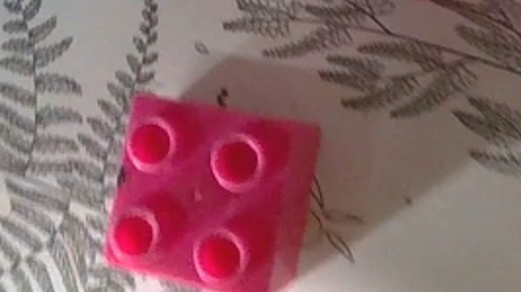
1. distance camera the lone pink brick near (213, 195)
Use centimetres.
13.1 cm
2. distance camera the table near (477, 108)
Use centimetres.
14.1 cm
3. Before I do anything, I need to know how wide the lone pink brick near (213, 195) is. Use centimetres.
3.6 cm
